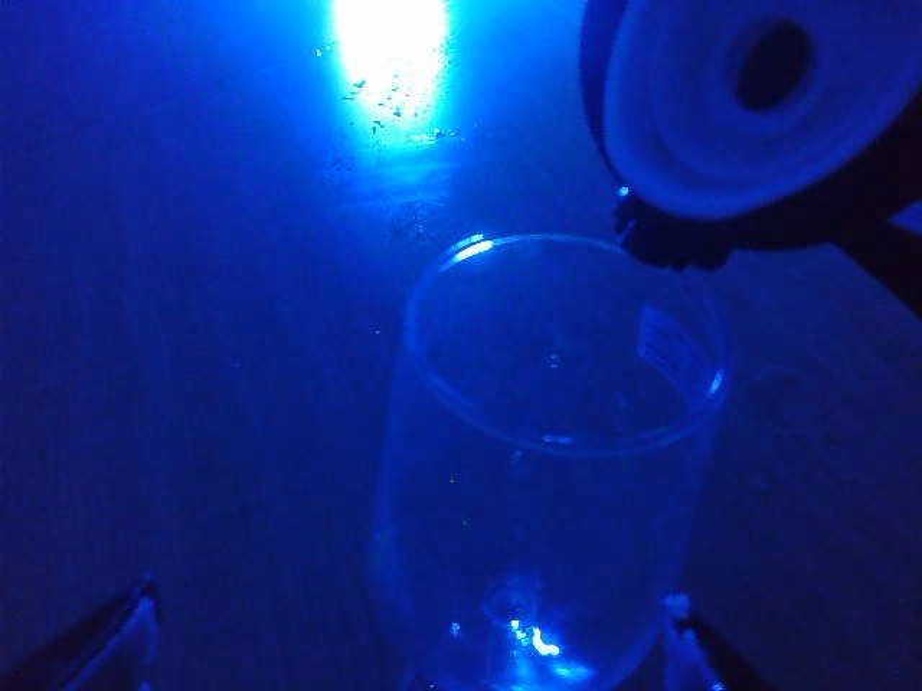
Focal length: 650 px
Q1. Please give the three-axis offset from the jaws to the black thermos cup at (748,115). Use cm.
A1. 4.6 centimeters to the right, 6.4 centimeters up, 2.8 centimeters forward.

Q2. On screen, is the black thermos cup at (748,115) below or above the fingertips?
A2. Above.

